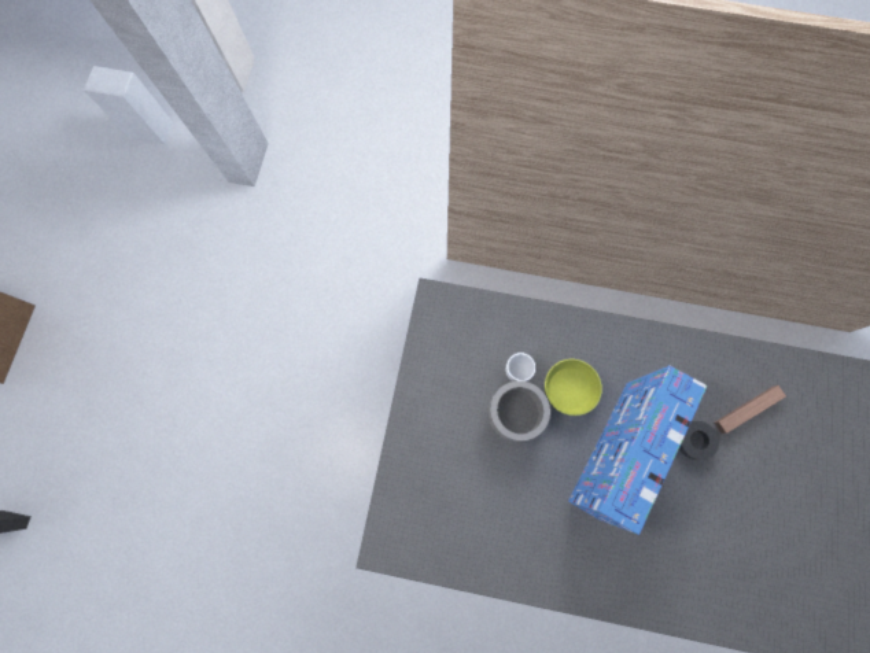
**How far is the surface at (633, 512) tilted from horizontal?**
0 degrees.

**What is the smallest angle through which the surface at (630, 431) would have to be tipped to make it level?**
89 degrees.

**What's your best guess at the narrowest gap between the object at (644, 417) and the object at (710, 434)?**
2 inches.

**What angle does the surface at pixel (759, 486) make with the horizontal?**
0 degrees.

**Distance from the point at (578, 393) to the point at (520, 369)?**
4 inches.

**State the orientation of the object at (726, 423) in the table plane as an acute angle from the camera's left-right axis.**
29 degrees.

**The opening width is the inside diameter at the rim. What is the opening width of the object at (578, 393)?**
4 inches.

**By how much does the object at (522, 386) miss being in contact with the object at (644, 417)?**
4 inches.

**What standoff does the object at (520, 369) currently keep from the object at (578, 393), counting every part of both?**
1 inch.

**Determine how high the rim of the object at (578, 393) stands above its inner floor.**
1 inch.

